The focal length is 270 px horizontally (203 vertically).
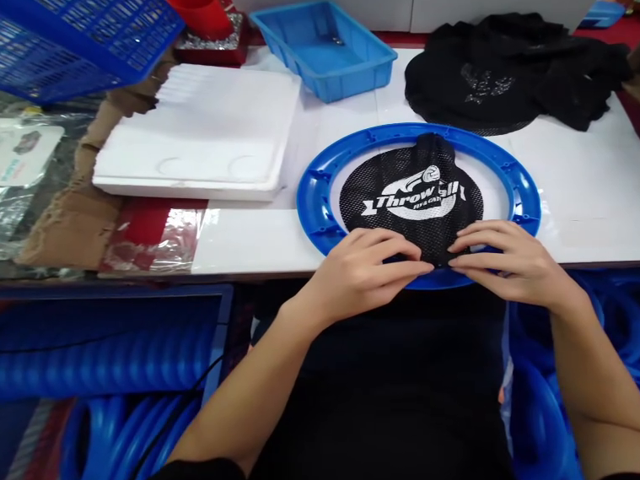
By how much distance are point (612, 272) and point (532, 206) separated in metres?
0.534

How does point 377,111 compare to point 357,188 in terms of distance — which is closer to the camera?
point 357,188

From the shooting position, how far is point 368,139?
13.75 inches

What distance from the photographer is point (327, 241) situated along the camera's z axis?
32.3 cm

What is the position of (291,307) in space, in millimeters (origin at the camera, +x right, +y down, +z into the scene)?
(-23, 87, 297)

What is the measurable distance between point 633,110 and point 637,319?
0.575 metres

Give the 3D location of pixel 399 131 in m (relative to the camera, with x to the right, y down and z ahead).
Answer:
(0.107, -0.198, 0.346)

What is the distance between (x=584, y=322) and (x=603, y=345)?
0.050 meters

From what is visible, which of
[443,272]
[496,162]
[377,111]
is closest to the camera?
[443,272]

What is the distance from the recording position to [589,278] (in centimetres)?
53.1

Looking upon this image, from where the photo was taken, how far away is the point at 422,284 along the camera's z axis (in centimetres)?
27.6

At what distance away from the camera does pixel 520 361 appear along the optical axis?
20.28 inches

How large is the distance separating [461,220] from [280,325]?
24.2 centimetres

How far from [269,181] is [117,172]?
156 millimetres

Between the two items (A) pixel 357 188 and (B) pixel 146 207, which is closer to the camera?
(A) pixel 357 188

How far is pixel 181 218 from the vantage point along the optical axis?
38.5 centimetres

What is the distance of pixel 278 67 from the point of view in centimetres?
43.0

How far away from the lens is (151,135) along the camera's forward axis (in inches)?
14.55

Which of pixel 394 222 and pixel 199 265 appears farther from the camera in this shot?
pixel 199 265

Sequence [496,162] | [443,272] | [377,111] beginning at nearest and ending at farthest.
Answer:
1. [443,272]
2. [496,162]
3. [377,111]

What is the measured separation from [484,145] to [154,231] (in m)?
0.432

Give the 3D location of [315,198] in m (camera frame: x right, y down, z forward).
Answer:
(-0.001, -0.066, 0.336)

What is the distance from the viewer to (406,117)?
1.207 feet
